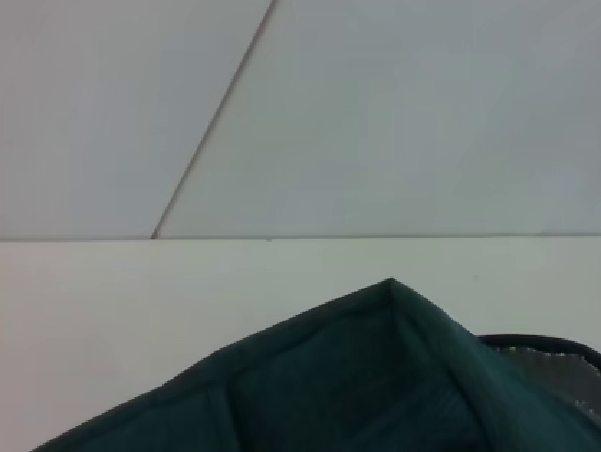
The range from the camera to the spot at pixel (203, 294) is 52cm.
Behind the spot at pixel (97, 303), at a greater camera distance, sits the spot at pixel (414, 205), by 16cm.
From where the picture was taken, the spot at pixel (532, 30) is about 54cm away.
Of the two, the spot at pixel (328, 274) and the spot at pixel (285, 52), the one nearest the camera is the spot at pixel (285, 52).
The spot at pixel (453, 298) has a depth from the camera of 65cm.
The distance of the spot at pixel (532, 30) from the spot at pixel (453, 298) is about 21cm.
